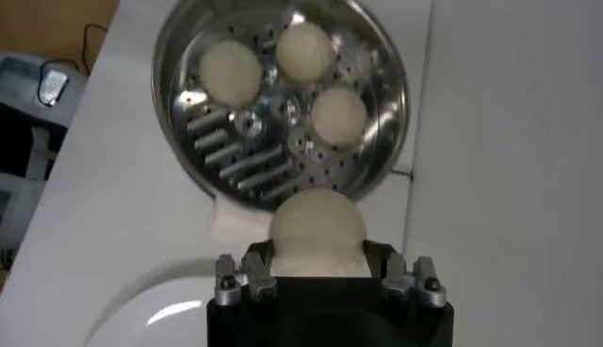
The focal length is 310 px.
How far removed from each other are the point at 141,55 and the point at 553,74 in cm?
60.1

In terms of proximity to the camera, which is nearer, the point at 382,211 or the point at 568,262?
the point at 568,262

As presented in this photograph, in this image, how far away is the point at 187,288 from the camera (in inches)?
18.09

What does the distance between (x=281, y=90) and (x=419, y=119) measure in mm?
349

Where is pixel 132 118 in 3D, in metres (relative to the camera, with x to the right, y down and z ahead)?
(-0.281, -0.092, 0.498)

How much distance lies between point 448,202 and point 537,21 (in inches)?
10.87

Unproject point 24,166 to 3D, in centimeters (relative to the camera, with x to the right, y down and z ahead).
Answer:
(-78.3, -2.3, 85.2)

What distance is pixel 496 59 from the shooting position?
468 millimetres

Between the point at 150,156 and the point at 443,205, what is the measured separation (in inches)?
19.07

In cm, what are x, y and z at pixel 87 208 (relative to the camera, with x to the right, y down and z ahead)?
(-32.7, 5.1, 46.0)

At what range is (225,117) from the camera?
390mm

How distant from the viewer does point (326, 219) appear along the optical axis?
0.227 metres

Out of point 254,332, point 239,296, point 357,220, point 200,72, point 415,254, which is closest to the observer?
point 254,332

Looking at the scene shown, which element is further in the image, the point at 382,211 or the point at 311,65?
the point at 382,211

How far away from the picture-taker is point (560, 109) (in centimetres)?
34.7

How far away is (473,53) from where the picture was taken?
1.721ft

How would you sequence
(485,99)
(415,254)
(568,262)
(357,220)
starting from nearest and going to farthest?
(357,220) < (568,262) < (485,99) < (415,254)

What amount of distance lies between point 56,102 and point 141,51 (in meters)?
0.638

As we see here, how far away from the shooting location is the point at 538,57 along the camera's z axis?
39.4 cm

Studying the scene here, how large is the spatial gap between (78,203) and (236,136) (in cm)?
27.7

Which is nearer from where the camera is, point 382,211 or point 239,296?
point 239,296

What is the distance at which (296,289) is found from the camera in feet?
0.503

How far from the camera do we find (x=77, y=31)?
44.76 inches
